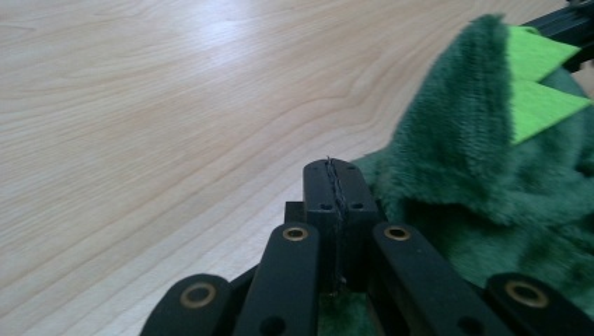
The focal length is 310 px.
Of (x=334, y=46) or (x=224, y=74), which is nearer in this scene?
(x=224, y=74)

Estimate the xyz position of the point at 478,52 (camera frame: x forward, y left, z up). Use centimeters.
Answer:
(9.9, -5.9, 3.8)

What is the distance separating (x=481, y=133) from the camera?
0.317 feet

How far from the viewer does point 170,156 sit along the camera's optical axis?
166mm

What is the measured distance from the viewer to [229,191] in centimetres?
16.2

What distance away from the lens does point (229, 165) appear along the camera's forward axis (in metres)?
0.169

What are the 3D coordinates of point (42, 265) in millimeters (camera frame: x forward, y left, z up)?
(130, 109, -42)

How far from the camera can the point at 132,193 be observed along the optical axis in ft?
0.498

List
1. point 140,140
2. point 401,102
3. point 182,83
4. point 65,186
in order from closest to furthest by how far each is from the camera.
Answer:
point 65,186
point 140,140
point 182,83
point 401,102

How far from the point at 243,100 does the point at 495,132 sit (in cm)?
14.3

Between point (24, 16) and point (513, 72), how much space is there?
0.281 metres

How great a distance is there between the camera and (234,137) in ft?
0.589

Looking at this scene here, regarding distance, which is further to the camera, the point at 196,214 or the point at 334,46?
the point at 334,46

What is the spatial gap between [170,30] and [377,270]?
222 millimetres

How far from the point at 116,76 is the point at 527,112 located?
0.211 metres

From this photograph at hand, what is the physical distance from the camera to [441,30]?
27.7cm

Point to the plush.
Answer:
(477, 182)

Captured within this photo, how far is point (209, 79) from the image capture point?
0.200m
